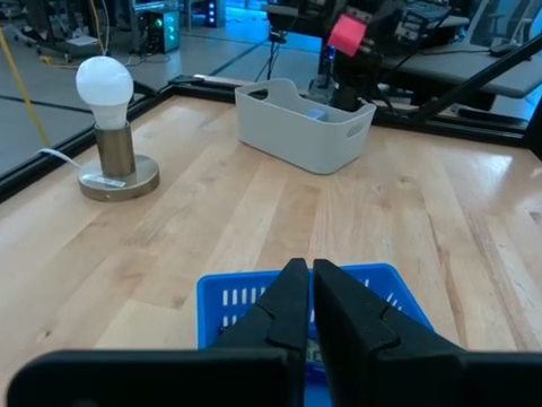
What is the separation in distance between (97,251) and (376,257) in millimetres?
286

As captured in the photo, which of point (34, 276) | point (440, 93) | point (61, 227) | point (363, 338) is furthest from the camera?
point (440, 93)

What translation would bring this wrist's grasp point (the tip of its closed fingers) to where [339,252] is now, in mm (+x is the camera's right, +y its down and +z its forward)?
(62, 32, 282)

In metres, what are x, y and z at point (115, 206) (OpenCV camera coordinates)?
(-0.182, 0.003, 0.430)

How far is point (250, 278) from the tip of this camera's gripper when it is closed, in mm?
161

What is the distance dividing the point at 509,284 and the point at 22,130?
3.104 m

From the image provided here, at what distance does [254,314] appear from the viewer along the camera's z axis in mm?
70

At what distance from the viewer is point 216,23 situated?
208.64 inches

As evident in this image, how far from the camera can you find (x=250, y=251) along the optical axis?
0.381m

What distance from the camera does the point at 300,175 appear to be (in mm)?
533

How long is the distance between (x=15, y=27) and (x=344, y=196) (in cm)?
565.6

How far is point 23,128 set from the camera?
105.11 inches

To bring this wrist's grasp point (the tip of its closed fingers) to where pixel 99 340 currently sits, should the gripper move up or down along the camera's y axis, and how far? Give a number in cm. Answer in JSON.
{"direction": "down", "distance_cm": 8.5}

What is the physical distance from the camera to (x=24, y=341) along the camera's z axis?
272mm

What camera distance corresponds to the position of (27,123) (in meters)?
2.734

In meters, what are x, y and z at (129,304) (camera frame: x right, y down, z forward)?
(-0.121, 0.086, 0.310)

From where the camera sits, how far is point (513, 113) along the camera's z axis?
86.5cm

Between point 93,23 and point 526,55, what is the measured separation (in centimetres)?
494.2

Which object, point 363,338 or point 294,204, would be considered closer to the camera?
point 363,338

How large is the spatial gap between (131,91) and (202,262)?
0.710 ft

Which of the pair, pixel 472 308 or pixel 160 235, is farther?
pixel 160 235

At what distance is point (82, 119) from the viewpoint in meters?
2.906

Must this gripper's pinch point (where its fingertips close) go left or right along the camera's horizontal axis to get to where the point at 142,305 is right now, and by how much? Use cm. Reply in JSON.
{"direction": "left", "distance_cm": 12.0}

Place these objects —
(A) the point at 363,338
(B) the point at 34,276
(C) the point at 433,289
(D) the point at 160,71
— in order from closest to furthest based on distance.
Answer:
(A) the point at 363,338 < (B) the point at 34,276 < (C) the point at 433,289 < (D) the point at 160,71

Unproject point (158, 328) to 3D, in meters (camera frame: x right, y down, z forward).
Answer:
(-0.090, 0.100, 0.293)

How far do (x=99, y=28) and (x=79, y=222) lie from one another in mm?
4776
